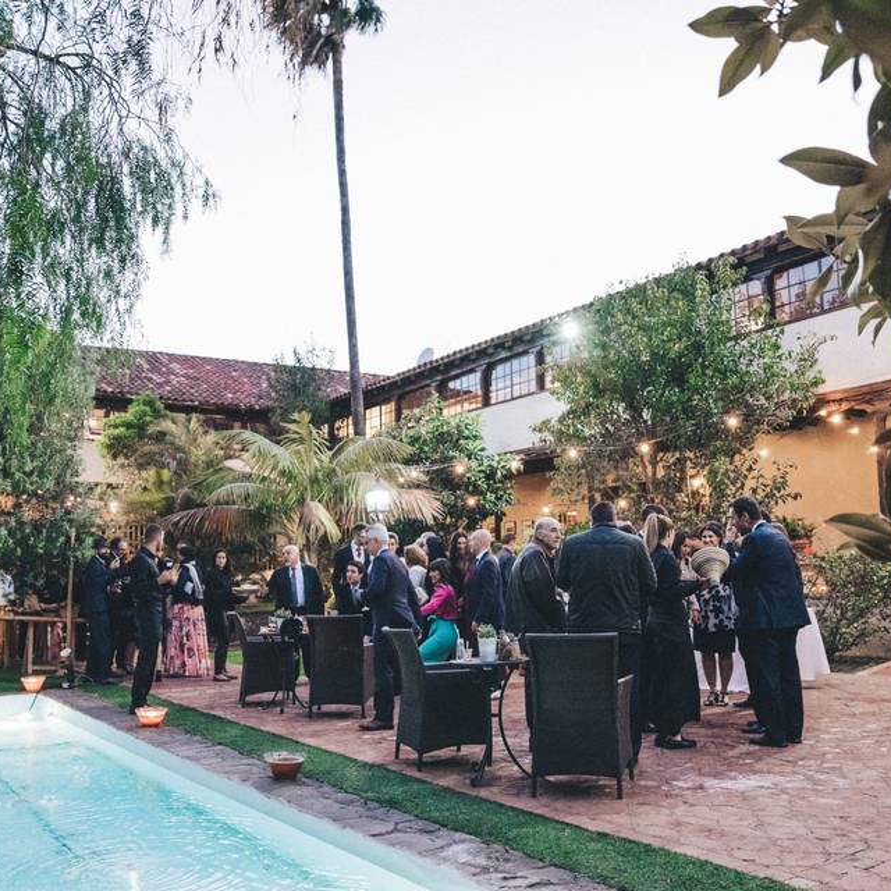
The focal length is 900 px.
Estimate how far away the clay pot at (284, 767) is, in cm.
585.9
